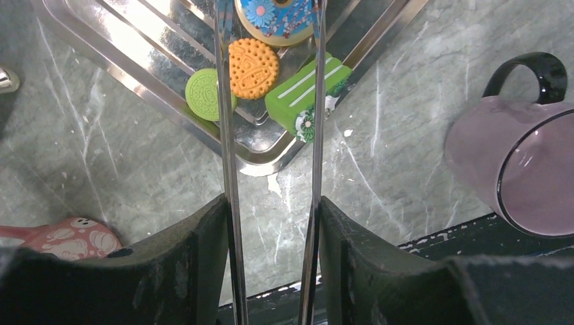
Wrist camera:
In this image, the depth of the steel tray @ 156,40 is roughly 24.9cm.
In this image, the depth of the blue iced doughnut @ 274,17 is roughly 20.8cm.
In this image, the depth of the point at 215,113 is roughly 25.7cm.
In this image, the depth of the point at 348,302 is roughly 7.4cm.
